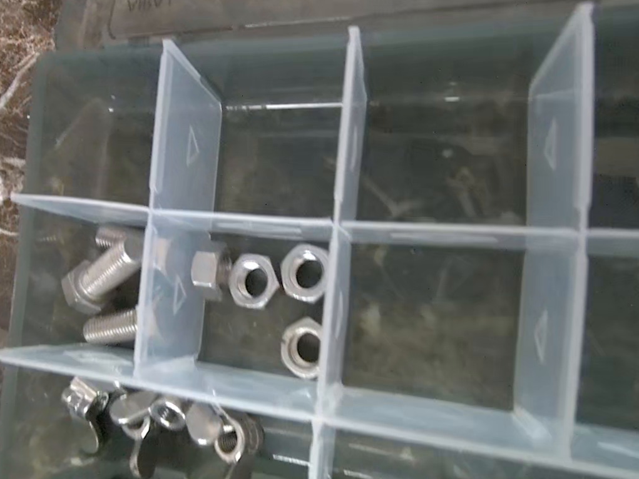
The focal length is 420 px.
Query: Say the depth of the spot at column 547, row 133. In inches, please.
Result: Around 6.7 inches.
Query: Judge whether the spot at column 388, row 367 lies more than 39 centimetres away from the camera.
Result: no
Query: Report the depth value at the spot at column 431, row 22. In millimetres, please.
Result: The camera is 211 millimetres from the spot at column 431, row 22.
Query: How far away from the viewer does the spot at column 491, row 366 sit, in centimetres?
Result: I'd estimate 18.5 centimetres.
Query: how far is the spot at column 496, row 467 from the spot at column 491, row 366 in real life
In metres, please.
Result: Approximately 0.040 metres.
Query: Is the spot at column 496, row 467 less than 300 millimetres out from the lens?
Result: yes
